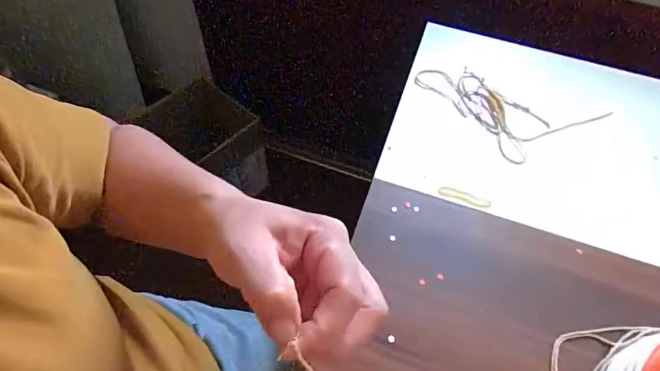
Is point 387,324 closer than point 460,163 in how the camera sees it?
Yes

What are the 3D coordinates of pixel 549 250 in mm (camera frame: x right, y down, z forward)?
(210, 62, 382)

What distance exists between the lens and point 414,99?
49.5 centimetres

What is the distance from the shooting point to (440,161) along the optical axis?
44.1 centimetres

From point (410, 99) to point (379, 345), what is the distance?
294mm

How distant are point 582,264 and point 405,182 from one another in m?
0.18

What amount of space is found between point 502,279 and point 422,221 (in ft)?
0.29

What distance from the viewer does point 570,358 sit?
33.5 centimetres

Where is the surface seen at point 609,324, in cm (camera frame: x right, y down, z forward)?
(24.5, 12.2, 35.2)

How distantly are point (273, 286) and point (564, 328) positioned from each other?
0.965ft

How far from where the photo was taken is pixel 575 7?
0.84 meters

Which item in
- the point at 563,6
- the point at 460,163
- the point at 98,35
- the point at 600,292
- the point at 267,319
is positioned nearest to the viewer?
the point at 267,319

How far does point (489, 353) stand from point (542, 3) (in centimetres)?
77.4

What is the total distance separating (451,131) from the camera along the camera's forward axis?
1.530 ft

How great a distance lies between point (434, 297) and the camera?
1.165 feet

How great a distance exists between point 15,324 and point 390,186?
0.32m

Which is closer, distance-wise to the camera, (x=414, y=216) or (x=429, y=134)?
(x=414, y=216)

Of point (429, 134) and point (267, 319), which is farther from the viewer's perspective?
point (429, 134)

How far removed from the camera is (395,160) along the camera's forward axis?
17.25 inches

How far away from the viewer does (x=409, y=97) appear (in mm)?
497

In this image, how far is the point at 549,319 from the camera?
349mm

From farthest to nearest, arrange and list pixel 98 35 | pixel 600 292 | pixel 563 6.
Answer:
pixel 563 6
pixel 600 292
pixel 98 35

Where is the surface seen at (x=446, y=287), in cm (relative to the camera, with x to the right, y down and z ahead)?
(10.5, 9.2, 36.1)
